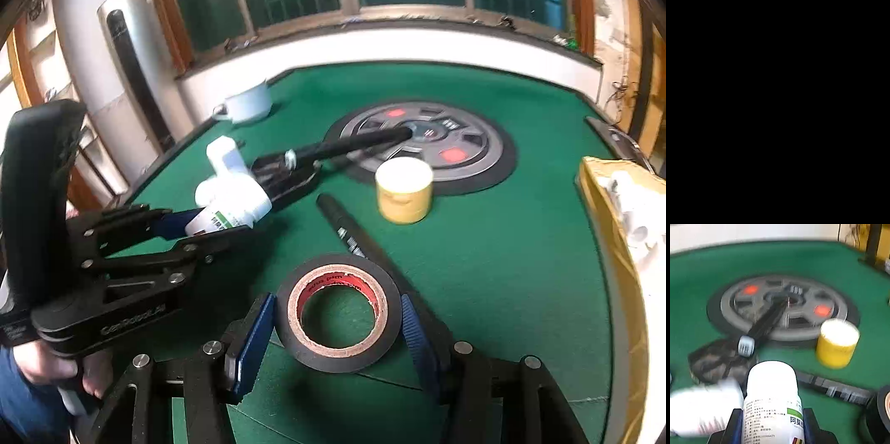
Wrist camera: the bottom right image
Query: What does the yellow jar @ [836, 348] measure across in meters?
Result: 0.038
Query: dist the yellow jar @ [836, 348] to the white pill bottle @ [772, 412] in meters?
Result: 0.114
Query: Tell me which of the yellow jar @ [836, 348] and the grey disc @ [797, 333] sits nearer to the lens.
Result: yellow jar
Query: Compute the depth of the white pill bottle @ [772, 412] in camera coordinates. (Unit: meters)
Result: 0.100
